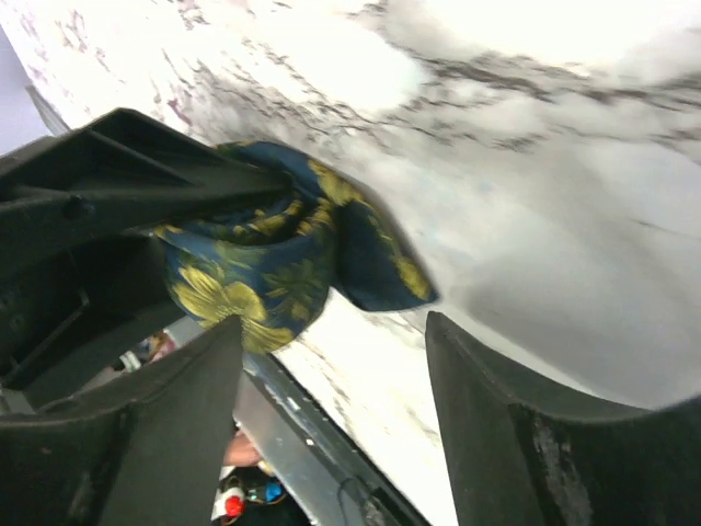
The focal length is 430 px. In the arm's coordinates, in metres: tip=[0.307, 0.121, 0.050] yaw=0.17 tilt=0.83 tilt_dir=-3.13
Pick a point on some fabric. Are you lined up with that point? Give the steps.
Fabric: at (266, 263)
Spot straight below the gripper: (398, 277)
Error right in the picture ≈ -0.026 m
Error up in the picture ≈ 0.016 m
Picture right, in the arm's axes = (cos(yaw), sin(yaw)) = (cos(0.17), sin(0.17)) = (0.986, 0.169)
Picture up, in the arm's axes = (-sin(yaw), cos(yaw)) = (-0.169, 0.986)
Move = error right * picture right + error up * picture up = -0.026 * (0.986, 0.169) + 0.016 * (-0.169, 0.986) = (-0.028, 0.011) m
Goal = tip + move = (0.307, 0.121) + (-0.028, 0.011) = (0.279, 0.132) m
Distance to move = sqrt((-0.028)^2 + 0.011^2) = 0.030 m
Lined up (within 0.02 m)? 0.030 >= 0.02, so no
